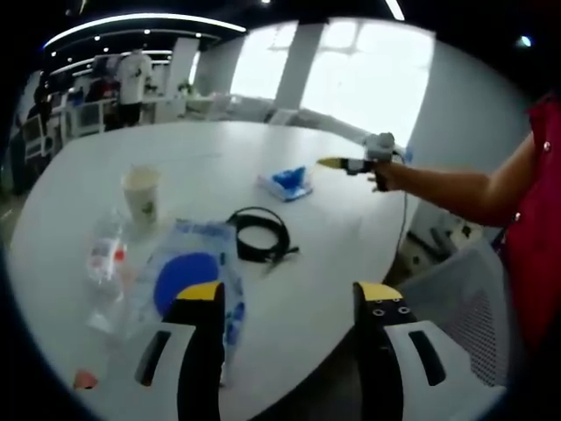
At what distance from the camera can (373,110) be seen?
1984mm

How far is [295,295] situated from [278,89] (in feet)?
11.46

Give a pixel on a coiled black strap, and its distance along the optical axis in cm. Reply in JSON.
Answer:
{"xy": [260, 233], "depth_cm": 31.5}

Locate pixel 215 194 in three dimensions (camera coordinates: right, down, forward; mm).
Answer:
(-155, -25, 378)

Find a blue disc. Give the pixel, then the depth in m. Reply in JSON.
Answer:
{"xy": [189, 276], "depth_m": 0.188}

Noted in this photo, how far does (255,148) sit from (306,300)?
2.061ft

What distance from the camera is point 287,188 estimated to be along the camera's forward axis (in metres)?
0.47

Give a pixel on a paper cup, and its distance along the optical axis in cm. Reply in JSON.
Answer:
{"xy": [141, 194], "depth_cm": 20.3}

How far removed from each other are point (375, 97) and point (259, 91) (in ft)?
7.82

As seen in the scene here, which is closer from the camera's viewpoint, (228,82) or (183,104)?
(183,104)

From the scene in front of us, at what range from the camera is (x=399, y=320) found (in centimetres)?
6.3

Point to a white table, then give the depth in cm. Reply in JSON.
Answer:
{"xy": [334, 228], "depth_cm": 38.5}

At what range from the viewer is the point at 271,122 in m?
1.40

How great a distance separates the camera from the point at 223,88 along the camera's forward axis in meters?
3.99

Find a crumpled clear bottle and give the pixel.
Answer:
(107, 263)

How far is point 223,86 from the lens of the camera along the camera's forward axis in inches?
157.10

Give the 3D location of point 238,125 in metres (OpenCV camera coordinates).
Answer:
(-0.307, -0.500, 1.065)

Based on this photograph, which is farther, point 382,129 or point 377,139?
point 382,129

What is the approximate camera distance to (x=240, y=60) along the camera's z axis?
3400mm

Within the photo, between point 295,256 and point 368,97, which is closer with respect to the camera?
point 295,256

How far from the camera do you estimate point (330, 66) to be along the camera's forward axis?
215.9 centimetres

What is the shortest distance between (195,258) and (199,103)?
3.36m
